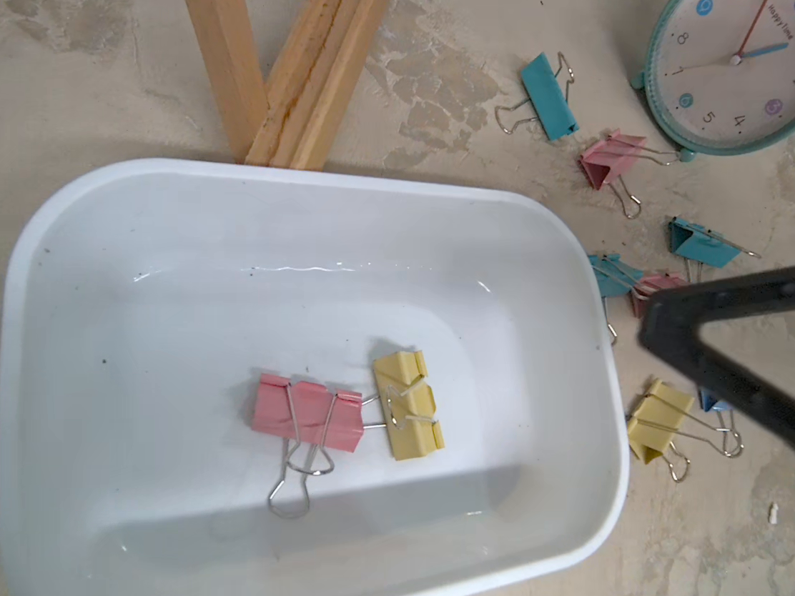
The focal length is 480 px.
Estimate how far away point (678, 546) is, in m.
0.31
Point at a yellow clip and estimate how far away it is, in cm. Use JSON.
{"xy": [398, 372], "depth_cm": 24.3}
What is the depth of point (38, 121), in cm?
22.0
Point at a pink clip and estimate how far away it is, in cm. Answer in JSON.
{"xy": [308, 393], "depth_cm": 22.8}
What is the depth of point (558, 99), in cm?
32.5
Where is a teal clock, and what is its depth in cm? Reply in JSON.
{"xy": [761, 23], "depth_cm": 31.3}
